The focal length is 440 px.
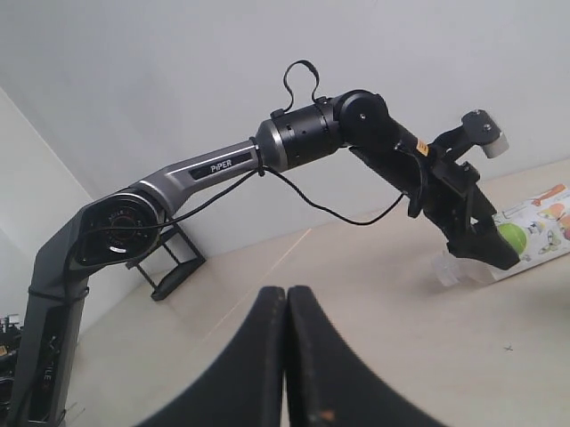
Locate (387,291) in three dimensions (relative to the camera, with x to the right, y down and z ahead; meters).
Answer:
(0.155, 0.141, 0.657)

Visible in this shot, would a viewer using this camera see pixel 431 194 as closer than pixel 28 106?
Yes

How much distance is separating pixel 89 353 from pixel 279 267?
2.960 ft

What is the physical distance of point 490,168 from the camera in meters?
0.769

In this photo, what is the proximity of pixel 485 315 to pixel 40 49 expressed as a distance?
155.5 cm

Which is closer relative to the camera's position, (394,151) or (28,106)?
(394,151)

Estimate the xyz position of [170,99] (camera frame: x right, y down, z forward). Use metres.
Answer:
(-0.308, -0.266, 1.197)

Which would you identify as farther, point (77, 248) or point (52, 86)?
point (52, 86)

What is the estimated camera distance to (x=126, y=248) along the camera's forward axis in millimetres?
457

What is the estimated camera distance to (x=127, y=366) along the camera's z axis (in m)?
1.145

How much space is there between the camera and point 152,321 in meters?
1.398

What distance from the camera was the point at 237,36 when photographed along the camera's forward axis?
93.3 centimetres

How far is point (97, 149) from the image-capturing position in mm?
1661

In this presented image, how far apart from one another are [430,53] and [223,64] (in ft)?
1.577

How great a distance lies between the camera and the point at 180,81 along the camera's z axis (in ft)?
3.710

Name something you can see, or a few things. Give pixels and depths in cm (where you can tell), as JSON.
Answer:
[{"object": "bottle", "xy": [534, 227], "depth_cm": 47.7}, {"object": "black stand", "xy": [174, 268]}]

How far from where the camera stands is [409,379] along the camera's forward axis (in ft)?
1.547

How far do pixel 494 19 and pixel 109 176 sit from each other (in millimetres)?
1499
